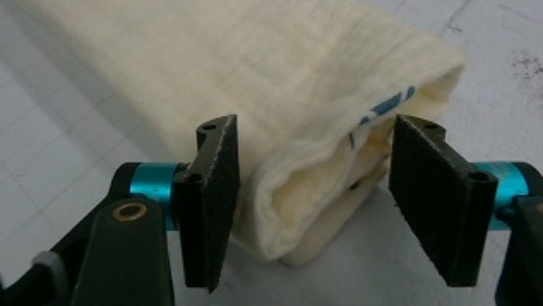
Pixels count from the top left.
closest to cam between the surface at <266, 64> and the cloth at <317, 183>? It looks like the cloth at <317, 183> is nearer.
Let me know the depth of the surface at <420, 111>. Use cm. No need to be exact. Looks like 10 centimetres.
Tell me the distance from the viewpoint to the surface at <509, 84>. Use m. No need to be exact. It's about 0.12 metres away.
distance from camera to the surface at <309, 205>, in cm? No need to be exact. 9 centimetres or so.
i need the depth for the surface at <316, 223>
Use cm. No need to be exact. I'd estimate 10 centimetres.
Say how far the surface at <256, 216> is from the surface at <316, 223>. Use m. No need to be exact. About 0.03 metres, straight-line.
